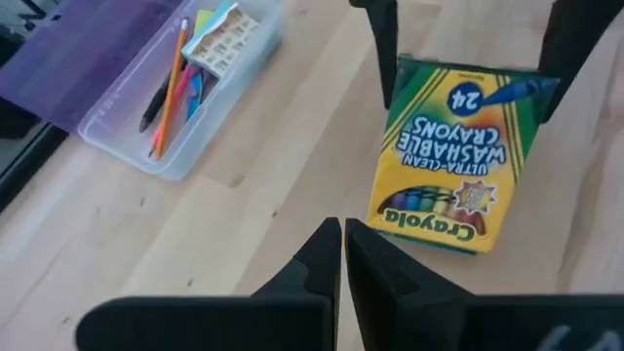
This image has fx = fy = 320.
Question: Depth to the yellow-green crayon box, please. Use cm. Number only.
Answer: 15.9

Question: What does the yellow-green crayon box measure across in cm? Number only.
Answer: 7.1

